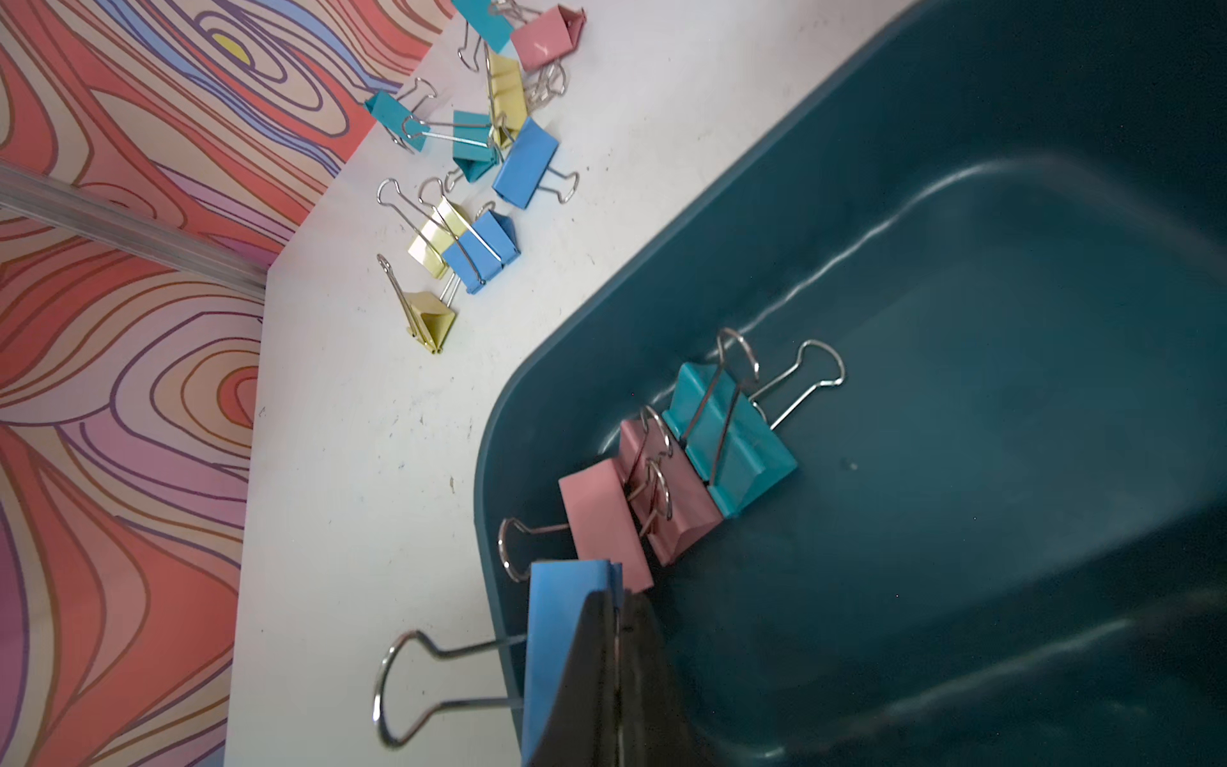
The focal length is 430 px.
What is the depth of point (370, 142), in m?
0.51
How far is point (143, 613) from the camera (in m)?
0.40
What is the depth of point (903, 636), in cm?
13.4
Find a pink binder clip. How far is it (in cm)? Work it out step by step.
Position in the image: (696, 515)
Edge pixels: (623, 421), (694, 543)
Size in the image = √((694 - 623)² + (543 - 421)²) = 141 px
Real size ≈ 5.4 cm
Depth = focal length × real size / size in the image = 430 × 5.4 / 141 = 16.5 cm
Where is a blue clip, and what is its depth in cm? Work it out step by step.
Position in the image: (534, 147)
Edge pixels: (522, 207), (557, 142)
Size in the image = √((557 - 522)² + (207 - 142)²) = 74 px
Real size ≈ 4.8 cm
Depth = focal length × real size / size in the image = 430 × 4.8 / 74 = 27.9 cm
